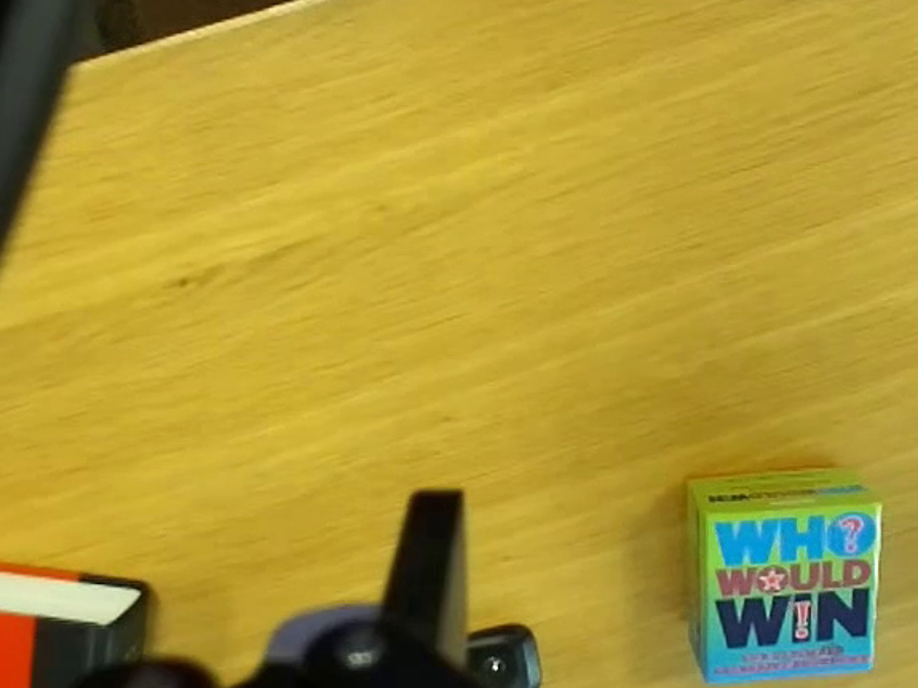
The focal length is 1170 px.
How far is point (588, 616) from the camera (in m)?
0.633
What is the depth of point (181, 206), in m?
0.542
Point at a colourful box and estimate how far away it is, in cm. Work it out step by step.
Position in the image: (786, 524)
Edge pixels: (783, 473), (788, 676)
Apparent size = √((788 − 783)² + (676 − 473)²) = 203 px
Actual size ≈ 10.2 cm
Depth = focal length × actual size ÷ apparent size = 1170 × 10.2 ÷ 203 = 58.8 cm
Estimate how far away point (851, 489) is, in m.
0.590
